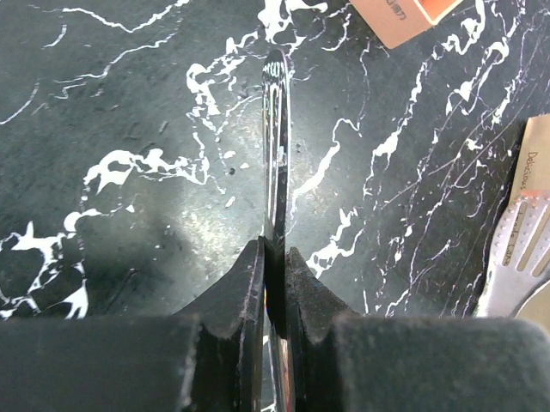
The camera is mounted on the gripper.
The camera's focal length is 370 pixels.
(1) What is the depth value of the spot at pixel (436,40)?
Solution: around 31.2 cm
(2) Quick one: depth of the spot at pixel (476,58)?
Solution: around 33.4 cm
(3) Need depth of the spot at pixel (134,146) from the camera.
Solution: around 20.2 cm
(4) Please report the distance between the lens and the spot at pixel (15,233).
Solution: around 17.6 cm
